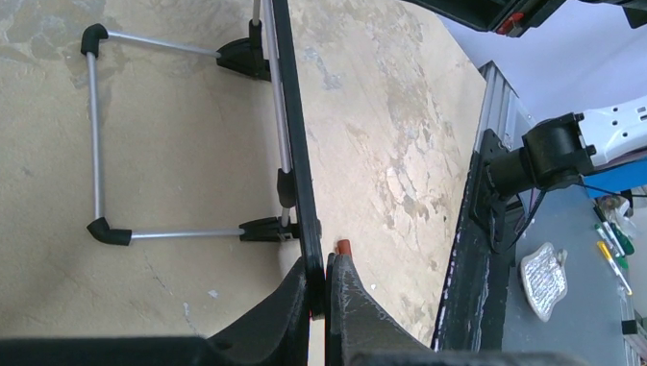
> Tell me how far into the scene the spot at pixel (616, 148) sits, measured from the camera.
46.9 cm
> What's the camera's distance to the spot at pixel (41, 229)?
24.9 cm
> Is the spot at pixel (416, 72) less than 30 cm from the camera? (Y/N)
N
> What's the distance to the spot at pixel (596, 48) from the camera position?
70.0 cm
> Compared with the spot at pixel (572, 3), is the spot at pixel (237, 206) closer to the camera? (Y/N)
Y
